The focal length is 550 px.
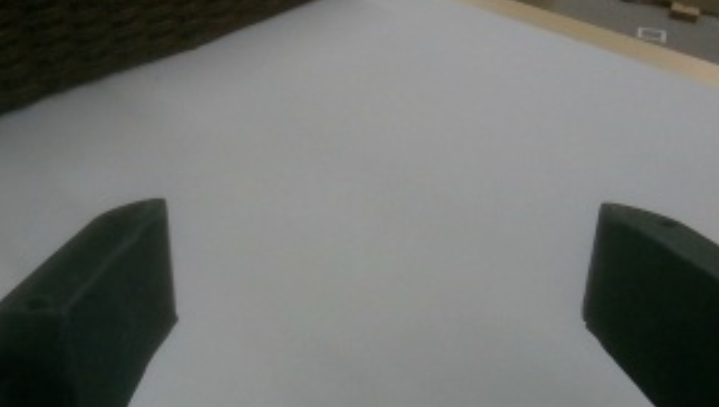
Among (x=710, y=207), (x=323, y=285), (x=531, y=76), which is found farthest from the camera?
(x=531, y=76)

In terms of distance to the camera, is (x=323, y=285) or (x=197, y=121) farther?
(x=197, y=121)

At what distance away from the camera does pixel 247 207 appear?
0.28 m

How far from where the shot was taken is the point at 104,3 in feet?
1.12

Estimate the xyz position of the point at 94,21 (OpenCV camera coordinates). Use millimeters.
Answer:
(-171, -118, 340)

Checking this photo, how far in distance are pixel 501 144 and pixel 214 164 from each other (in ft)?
0.55

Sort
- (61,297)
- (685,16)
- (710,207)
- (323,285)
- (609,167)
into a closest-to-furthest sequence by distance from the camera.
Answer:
(61,297), (323,285), (710,207), (609,167), (685,16)

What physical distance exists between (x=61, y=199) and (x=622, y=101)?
1.151 feet

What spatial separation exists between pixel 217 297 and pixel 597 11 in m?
2.30

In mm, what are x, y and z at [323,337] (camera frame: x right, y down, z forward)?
(-15, 54, 220)

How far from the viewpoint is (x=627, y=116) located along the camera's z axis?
36.0 cm

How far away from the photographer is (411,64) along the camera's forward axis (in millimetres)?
403

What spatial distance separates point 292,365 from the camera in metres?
0.21

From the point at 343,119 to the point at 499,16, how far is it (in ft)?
0.72

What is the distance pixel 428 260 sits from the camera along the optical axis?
10.04 inches

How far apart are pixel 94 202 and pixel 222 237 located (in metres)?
0.07

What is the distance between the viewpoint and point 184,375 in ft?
0.67

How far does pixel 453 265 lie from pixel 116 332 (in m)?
0.19

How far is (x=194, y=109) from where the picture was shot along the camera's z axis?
34.2cm

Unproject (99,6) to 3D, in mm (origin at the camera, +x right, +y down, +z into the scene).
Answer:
(-167, -127, 338)

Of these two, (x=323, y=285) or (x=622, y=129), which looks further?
(x=622, y=129)

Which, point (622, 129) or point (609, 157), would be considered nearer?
point (609, 157)

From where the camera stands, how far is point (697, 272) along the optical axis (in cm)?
7.7
